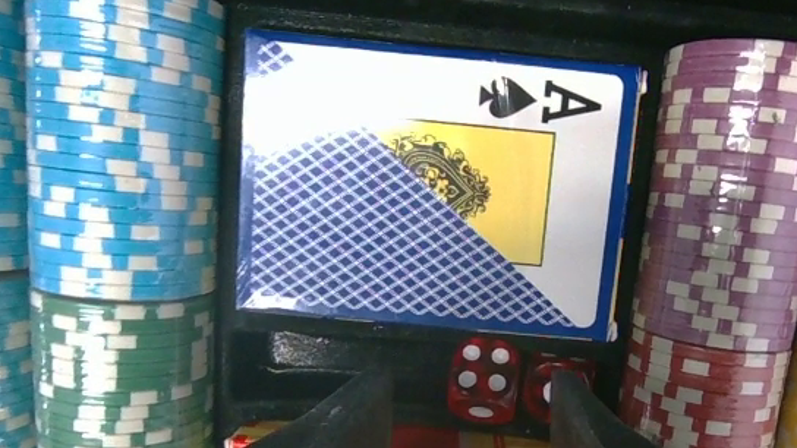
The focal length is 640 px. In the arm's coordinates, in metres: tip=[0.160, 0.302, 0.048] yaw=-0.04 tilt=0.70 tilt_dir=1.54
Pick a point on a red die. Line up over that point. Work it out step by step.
Red die: at (482, 387)
Where the gripper would land: (469, 369)
Gap right in the image ~ 0.003 m
Gap up in the image ~ -0.005 m
Image right, in the arm's axes = (cos(yaw), sin(yaw)) = (cos(-0.04), sin(-0.04)) = (0.999, -0.040)
Image up, in the arm's axes = (-sin(yaw), cos(yaw)) = (0.040, 0.999)
Move = gap right * image right + gap up * image up = 0.003 * (0.999, -0.040) + (-0.005) * (0.040, 0.999) = (0.003, -0.005) m
Goal = tip + move = (0.160, 0.302) + (0.003, -0.005) = (0.163, 0.297) m
Distance to move = sqrt(0.003**2 + (-0.005)**2) = 0.006 m
Lined up to begin with (within 0.02 m)? 0.006 < 0.02, so yes
